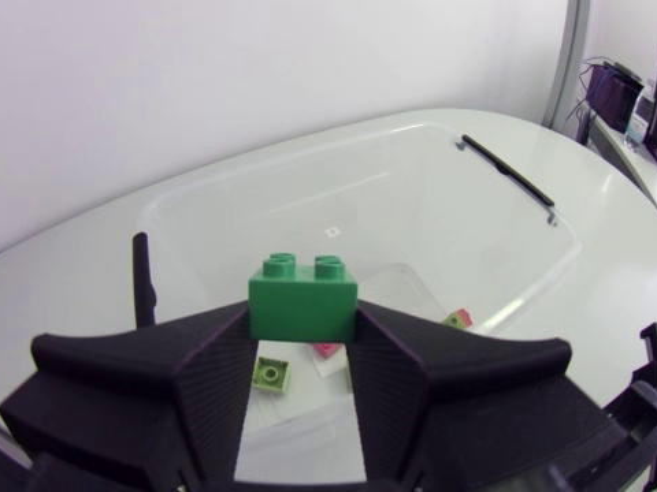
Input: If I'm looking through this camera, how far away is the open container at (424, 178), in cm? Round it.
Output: 30 centimetres
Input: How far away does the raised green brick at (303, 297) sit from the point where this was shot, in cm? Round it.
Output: 9 centimetres
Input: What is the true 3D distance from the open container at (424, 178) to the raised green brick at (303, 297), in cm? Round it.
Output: 25 centimetres
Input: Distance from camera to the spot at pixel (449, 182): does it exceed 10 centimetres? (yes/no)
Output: Yes
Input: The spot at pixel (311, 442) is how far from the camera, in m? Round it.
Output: 0.25 metres
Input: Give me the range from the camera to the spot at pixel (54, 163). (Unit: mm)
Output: 374 millimetres
